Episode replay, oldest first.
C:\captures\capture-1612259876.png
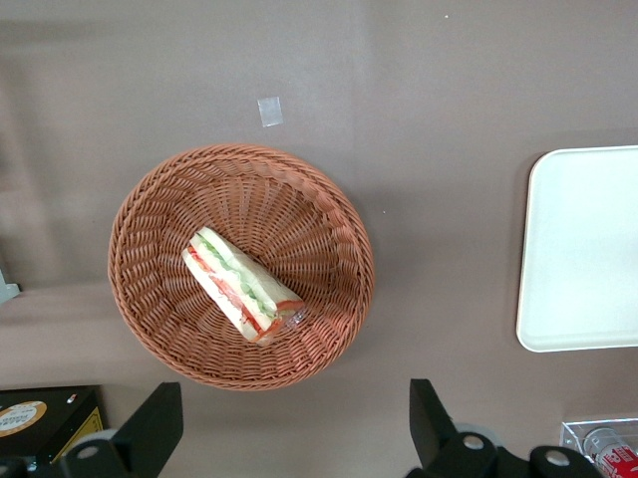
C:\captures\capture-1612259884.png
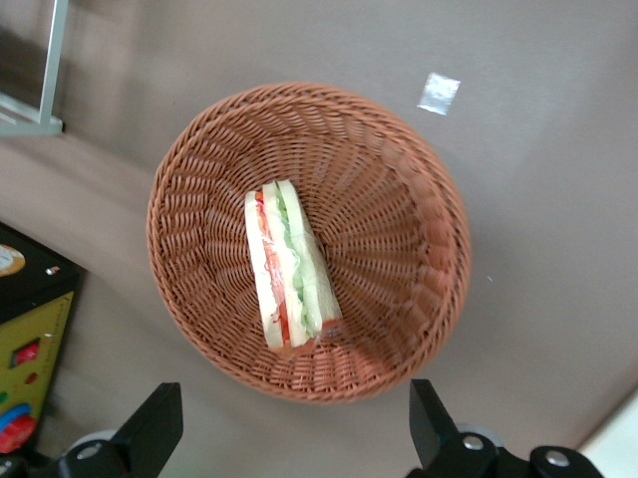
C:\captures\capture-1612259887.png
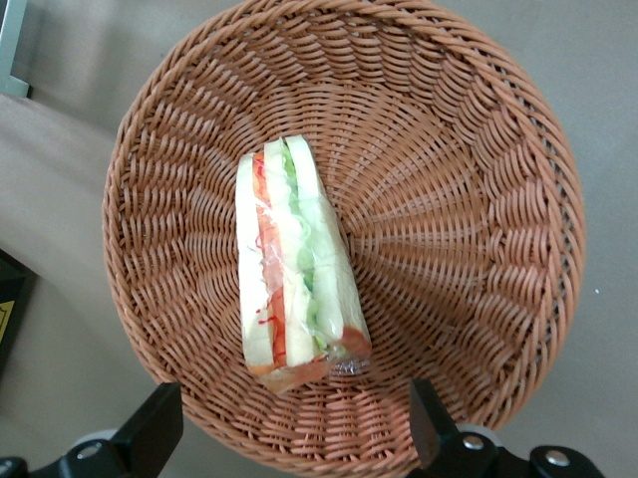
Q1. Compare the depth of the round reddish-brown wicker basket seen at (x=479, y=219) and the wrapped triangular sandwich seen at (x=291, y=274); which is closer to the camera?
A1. The wrapped triangular sandwich

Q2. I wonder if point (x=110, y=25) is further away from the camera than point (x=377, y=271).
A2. Yes

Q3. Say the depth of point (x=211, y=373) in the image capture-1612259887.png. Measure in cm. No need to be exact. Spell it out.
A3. Twenty-eight centimetres

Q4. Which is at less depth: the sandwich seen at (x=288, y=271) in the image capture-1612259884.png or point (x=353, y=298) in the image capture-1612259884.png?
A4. The sandwich seen at (x=288, y=271) in the image capture-1612259884.png

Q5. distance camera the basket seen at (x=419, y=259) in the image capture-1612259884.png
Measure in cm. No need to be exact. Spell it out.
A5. Thirty-six centimetres

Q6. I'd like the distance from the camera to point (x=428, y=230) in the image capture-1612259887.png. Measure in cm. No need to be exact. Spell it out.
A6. Twenty-five centimetres

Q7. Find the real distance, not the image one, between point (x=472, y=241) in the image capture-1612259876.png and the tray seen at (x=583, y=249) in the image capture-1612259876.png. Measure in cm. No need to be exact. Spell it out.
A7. Fourteen centimetres

